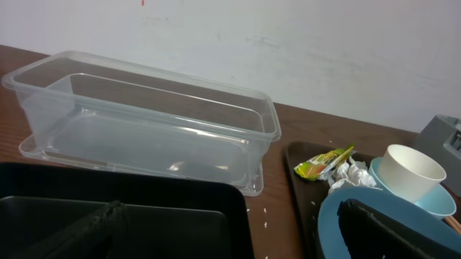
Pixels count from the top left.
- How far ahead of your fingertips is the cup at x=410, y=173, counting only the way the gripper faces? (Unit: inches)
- I'd say 7.1 inches.
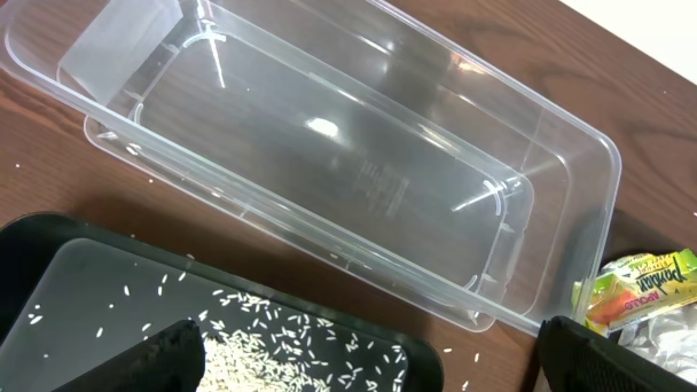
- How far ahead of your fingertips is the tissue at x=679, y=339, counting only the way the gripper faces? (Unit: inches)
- I'd say 5.9 inches.
